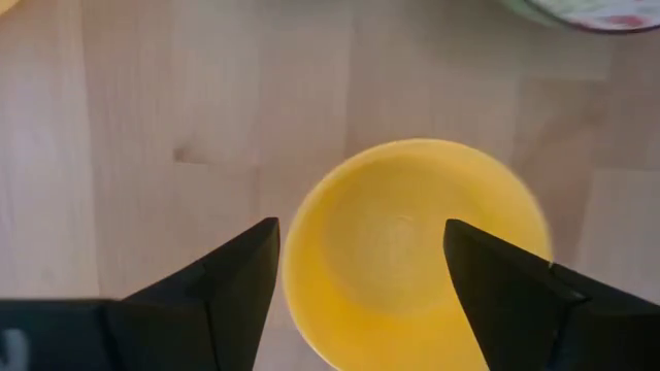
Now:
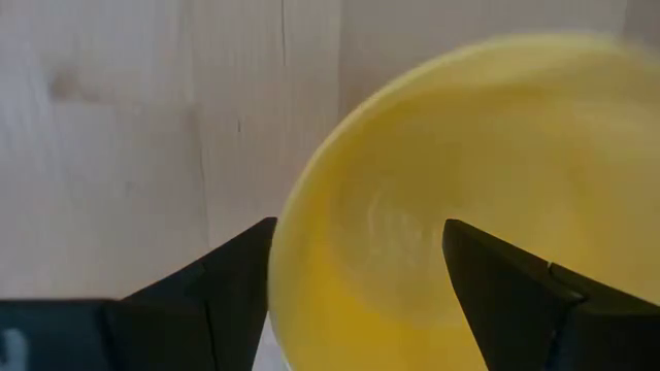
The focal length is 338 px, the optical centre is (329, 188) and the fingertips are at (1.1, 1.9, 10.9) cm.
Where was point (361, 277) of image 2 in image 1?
[354, 285]
